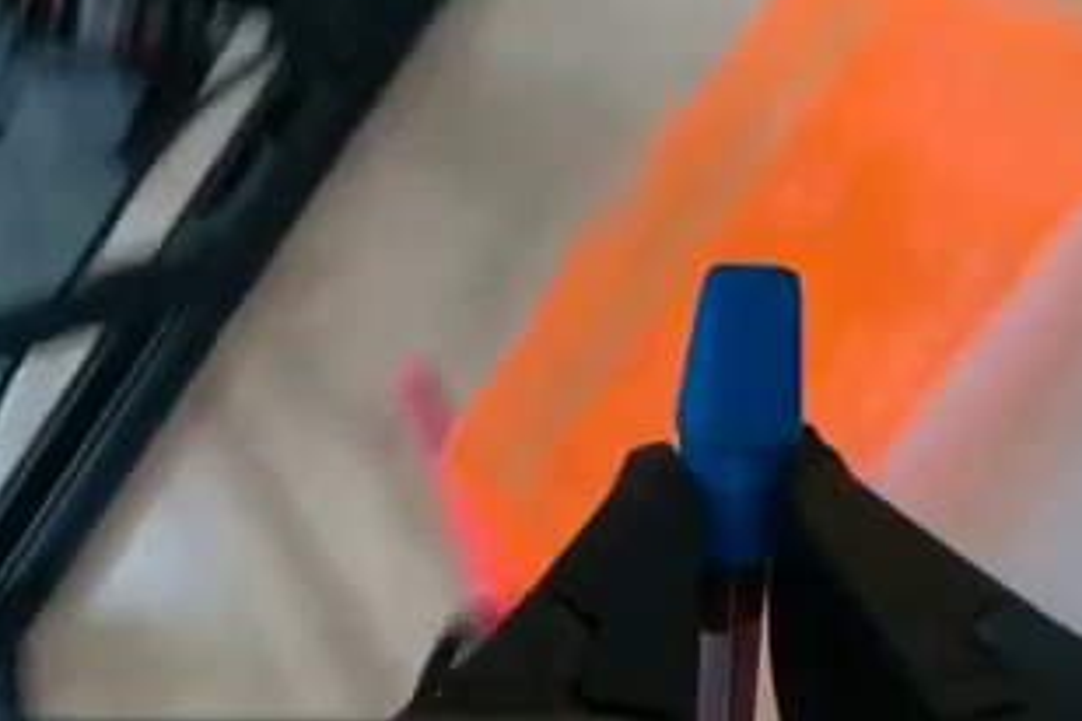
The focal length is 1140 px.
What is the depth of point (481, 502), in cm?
37.7
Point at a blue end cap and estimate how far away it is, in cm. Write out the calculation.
Position in the image: (744, 344)
Opposite edges: (738, 267), (738, 568)
Apparent span = 568 − 267 = 301 px
Actual span ≈ 2.8 cm
Distance = focal length × actual span / apparent span = 1140 × 2.8 / 301 = 10.6 cm
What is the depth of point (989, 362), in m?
0.293
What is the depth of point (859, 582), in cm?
7.5
